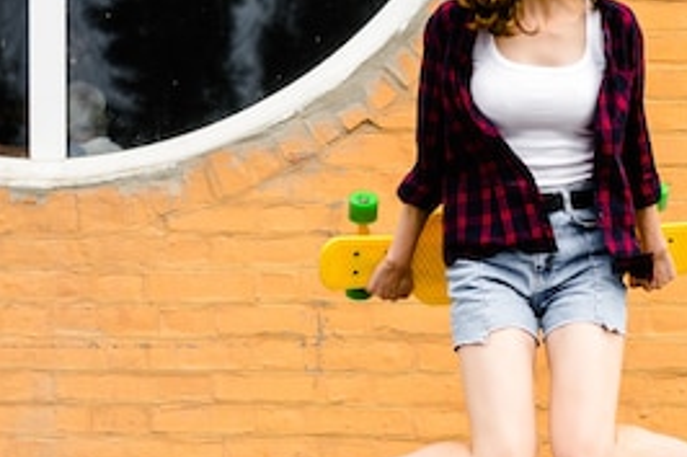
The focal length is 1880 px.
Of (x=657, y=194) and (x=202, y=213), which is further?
(x=202, y=213)

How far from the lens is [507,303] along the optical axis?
3799 millimetres

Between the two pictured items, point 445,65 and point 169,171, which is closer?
point 445,65

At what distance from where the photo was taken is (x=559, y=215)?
3789 mm

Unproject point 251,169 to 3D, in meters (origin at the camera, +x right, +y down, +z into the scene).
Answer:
(-0.25, -0.16, 5.30)

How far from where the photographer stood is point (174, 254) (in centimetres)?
532

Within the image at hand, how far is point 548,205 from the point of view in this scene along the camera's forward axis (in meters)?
3.78

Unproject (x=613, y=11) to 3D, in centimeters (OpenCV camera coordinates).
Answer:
(55, -44, 386)

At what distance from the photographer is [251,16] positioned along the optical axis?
214 inches

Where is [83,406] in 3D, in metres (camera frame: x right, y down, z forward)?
(-0.73, 0.50, 5.35)

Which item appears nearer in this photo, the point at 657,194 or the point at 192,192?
the point at 657,194

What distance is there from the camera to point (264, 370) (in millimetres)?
5259

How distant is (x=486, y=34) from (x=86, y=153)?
193cm

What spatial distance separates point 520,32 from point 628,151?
13.0 inches

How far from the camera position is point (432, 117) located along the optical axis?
386 cm

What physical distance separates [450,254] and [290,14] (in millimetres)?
1722

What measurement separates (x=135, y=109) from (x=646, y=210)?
202cm

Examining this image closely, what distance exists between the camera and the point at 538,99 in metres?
3.73

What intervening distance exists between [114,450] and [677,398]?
1.58 meters

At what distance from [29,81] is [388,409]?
1.42m

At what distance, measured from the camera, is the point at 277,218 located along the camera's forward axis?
5282 millimetres
